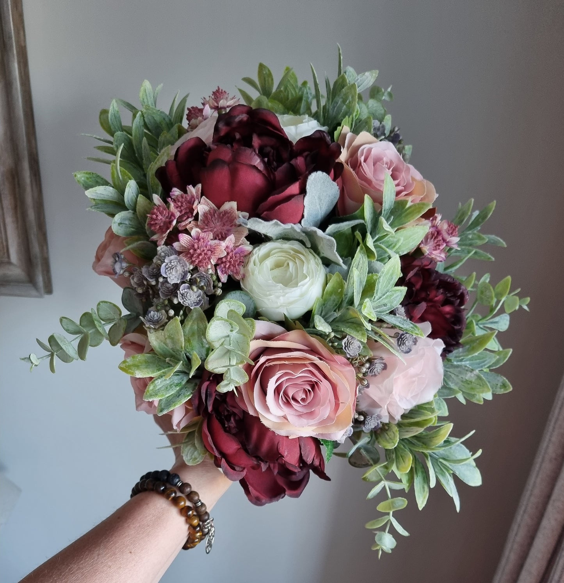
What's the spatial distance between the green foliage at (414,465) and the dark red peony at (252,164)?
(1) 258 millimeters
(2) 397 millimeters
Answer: (1) 258 millimeters
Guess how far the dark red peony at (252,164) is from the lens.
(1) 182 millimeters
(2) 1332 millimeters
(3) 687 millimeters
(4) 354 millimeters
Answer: (4) 354 millimeters
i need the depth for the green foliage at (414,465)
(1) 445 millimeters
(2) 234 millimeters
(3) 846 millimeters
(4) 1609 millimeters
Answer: (1) 445 millimeters
